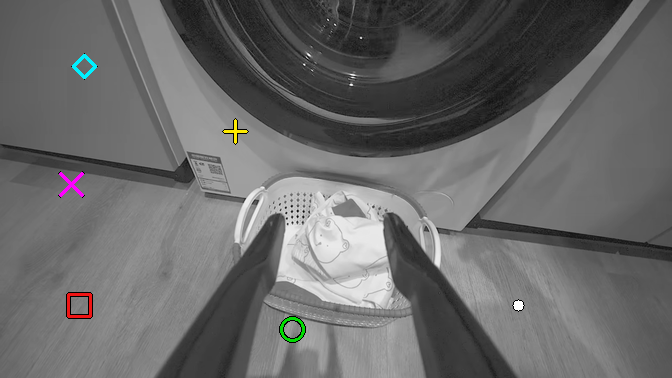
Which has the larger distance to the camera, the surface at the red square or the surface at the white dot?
the surface at the white dot
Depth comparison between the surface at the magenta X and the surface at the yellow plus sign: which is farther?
the surface at the magenta X
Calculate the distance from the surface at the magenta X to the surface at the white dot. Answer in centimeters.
around 106.1 centimeters
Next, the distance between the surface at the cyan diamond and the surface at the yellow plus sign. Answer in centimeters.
around 24.4 centimeters
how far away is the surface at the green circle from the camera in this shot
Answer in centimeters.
around 43.4 centimeters
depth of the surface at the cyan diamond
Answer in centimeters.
around 37.5 centimeters
